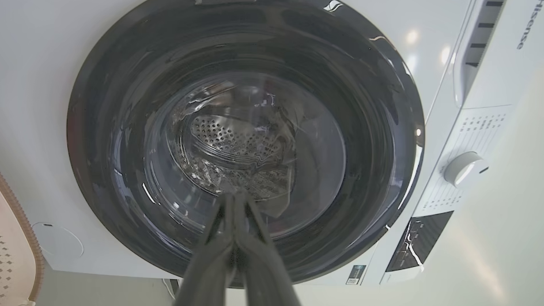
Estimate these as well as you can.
* **the point at [85, 268] range from camera:** 0.559 m
* **distance camera to the point at [164, 21]:** 0.275 m
* **nearer of the point at [10, 272] and the point at [427, 219]:** the point at [10, 272]
* **the point at [70, 44] depth from viewpoint:** 0.305 m
* **depth excess of the point at [271, 62] over the point at [240, 12]:** 0.047 m
* **measured distance the point at [85, 268] to the point at [164, 21]:** 0.575 m
* **3D distance between the point at [427, 219] and the point at [240, 12]:** 0.476 m
* **point-to-point distance the point at [271, 62]–the point at [10, 272]:** 0.500 m
